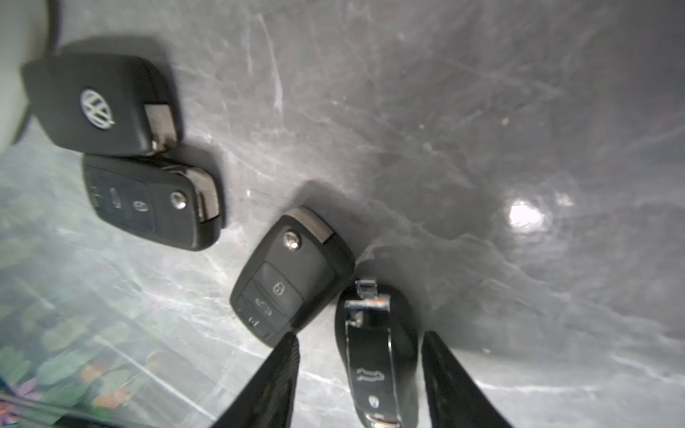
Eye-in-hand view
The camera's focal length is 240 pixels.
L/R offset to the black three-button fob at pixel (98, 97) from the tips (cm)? Left 8.9 centimetres.
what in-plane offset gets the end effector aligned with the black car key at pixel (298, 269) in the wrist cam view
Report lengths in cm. Left 1.9 centimetres; up 3.2 centimetres.
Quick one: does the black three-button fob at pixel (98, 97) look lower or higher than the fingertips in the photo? Higher.
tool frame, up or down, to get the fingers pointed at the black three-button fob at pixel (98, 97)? Up.
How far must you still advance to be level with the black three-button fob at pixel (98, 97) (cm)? 2.8 centimetres.
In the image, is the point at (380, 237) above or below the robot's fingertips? Above.
